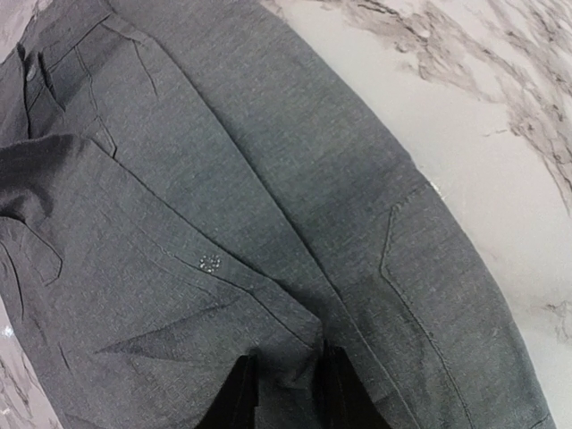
Pixel column 483, row 18 from pixel column 289, row 193, distance (cm)? Answer: 12.9 cm
Pixel column 491, row 352 from pixel column 215, row 247, distance (cm)? Answer: 11.2 cm
Pixel column 206, row 375 from pixel column 505, row 22, distance (cm)? Answer: 21.3 cm
What's the distance from my viewpoint to pixel column 491, row 352 (cm)? Answer: 8.6 cm
Is pixel column 54, row 263 located more distant from the camera compared to pixel column 505, row 22? Answer: yes
